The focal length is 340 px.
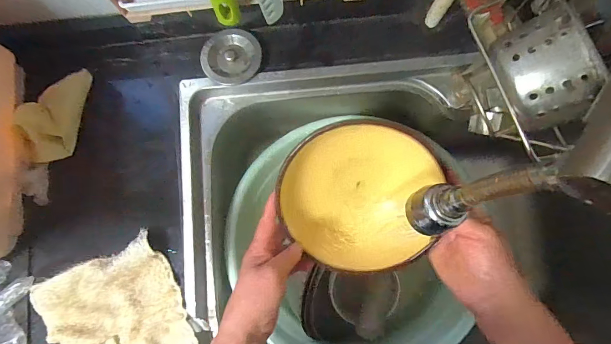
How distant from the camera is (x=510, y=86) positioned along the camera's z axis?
208mm

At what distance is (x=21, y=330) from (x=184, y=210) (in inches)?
10.31

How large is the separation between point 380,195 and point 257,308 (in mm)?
202

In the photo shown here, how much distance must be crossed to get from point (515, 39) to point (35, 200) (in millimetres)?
565

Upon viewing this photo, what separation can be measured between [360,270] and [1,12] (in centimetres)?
53.4

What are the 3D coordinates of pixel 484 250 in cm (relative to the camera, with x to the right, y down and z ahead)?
(16.3, 7.1, 32.2)

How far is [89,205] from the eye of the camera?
492 millimetres

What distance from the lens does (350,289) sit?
0.518 m

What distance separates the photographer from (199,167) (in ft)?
1.571

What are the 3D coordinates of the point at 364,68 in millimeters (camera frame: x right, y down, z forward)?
(78, -140, 461)

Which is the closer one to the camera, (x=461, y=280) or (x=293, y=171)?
(x=461, y=280)

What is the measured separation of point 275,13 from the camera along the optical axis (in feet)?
1.088

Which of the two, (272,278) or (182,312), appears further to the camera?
(182,312)

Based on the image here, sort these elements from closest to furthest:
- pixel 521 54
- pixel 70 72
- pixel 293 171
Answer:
pixel 521 54 → pixel 293 171 → pixel 70 72

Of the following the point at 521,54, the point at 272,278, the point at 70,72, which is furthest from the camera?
the point at 70,72

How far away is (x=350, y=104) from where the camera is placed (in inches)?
21.69

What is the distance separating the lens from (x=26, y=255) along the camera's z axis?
461 mm

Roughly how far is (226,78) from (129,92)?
0.162 m

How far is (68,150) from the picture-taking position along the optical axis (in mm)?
472

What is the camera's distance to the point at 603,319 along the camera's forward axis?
491 mm

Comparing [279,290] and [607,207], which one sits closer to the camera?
[279,290]

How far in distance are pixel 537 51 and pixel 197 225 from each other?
16.05 inches

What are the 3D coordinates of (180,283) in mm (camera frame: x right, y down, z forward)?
(-164, 146, 445)
